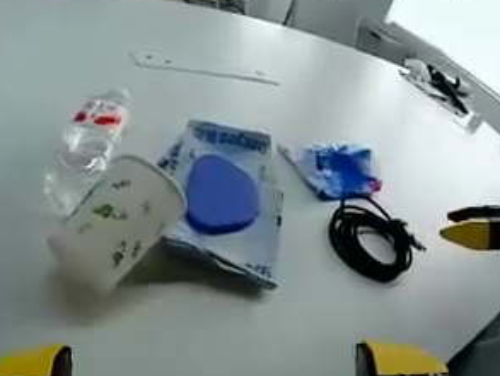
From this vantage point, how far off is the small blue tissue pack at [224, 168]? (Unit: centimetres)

38.6cm

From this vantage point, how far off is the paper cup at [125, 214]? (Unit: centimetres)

22.3cm

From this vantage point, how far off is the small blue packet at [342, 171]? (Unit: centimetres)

47.2cm

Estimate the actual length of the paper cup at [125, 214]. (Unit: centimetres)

9.3cm

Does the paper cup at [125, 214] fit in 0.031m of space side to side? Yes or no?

No

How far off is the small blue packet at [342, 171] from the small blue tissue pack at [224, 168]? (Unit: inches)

7.3in

